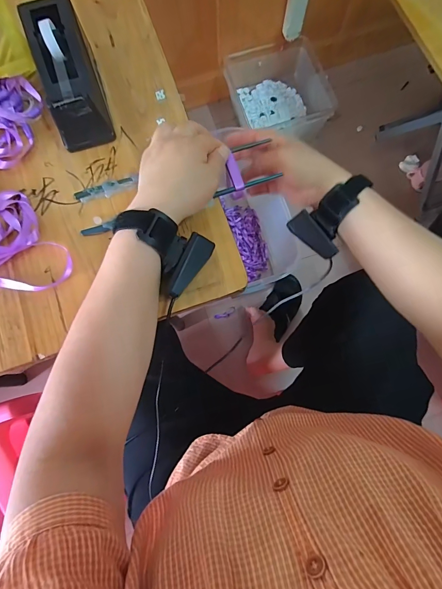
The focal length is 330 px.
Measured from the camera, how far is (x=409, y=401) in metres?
0.559

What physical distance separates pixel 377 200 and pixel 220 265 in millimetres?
193

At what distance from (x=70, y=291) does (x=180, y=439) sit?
27.1cm

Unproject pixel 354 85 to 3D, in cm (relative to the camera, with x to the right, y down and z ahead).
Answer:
(53.6, -83.7, 132.3)

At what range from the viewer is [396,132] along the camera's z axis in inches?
45.59

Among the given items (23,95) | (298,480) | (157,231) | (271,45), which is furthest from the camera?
(271,45)

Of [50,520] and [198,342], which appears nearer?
[50,520]

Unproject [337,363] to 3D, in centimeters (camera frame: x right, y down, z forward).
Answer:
(24.1, 14.2, 68.8)

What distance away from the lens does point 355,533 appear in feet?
0.696

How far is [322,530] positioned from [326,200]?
0.340 meters

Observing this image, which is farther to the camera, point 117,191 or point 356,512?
point 117,191

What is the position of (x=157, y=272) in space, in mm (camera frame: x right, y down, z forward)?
(-62, -21, 325)

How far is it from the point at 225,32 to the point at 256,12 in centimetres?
10.8

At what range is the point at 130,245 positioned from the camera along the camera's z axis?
11.74 inches

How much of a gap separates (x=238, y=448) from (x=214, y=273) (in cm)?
19.5

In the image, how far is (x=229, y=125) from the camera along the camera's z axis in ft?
4.105

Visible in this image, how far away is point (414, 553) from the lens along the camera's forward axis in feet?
0.613

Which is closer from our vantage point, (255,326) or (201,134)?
(201,134)

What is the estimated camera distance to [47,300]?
36.1 cm

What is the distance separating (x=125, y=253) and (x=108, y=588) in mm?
238

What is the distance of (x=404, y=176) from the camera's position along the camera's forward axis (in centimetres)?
120.4

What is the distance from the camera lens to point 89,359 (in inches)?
10.87

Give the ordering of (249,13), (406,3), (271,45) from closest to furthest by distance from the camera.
(406,3) → (249,13) → (271,45)
